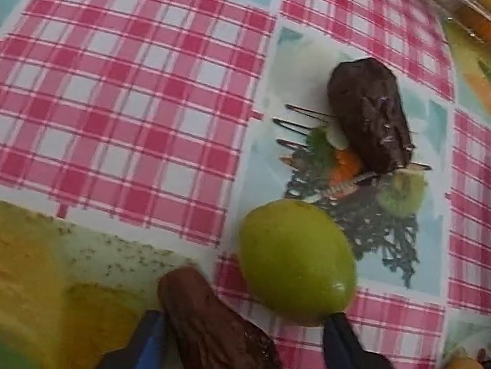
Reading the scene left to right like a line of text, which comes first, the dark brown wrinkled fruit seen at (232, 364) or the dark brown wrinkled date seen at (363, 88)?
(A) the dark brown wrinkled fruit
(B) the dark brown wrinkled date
A
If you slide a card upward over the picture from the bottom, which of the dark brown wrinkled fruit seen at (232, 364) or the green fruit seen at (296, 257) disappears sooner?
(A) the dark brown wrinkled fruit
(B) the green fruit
A
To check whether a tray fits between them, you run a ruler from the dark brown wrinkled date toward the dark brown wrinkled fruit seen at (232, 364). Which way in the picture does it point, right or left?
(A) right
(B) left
B
